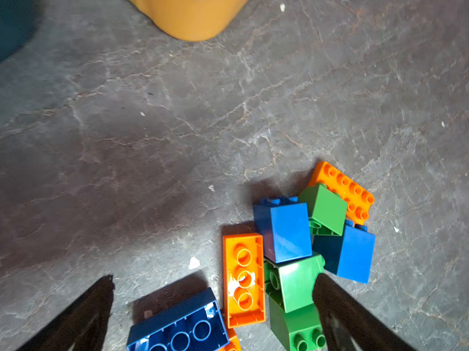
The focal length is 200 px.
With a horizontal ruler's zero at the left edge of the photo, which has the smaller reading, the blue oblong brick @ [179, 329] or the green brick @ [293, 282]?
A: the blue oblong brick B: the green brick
A
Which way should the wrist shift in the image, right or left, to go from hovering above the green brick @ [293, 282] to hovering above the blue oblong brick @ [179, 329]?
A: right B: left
B
